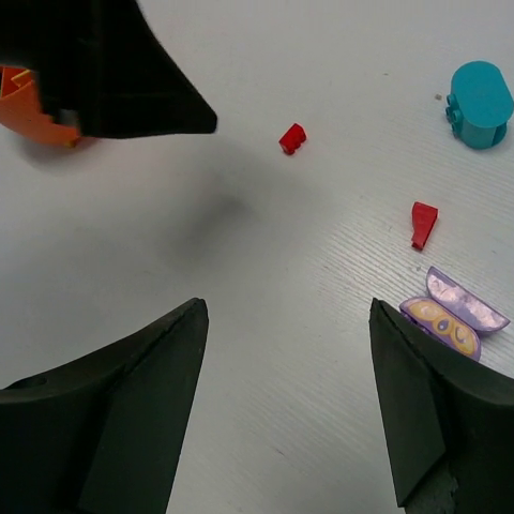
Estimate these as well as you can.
Operator: How far forward must the end effector still travel before its fingertips draw even with the tiny red plastic brick at pixel (295,138), in centimeters?
Robot: Projected onto the approach axis, the distance from the fingertips to the tiny red plastic brick at pixel (295,138) comes to 24.6 centimetres.
